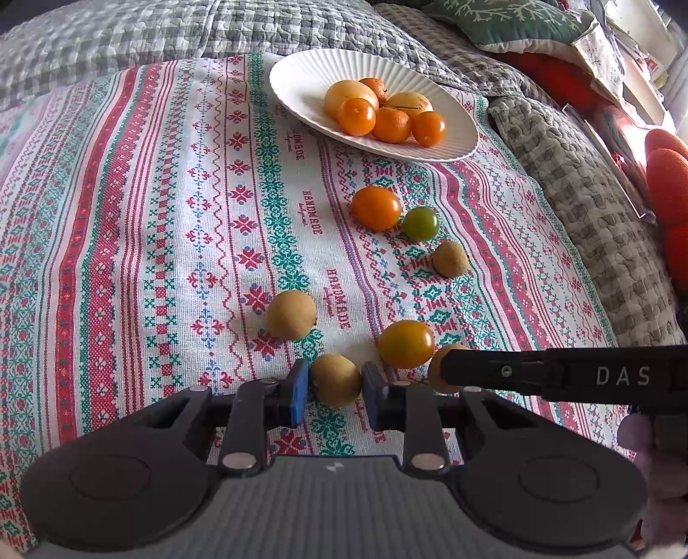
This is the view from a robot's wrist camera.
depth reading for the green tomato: 221 mm
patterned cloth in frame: Y
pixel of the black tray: no black tray in view
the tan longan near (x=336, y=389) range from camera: 146 mm
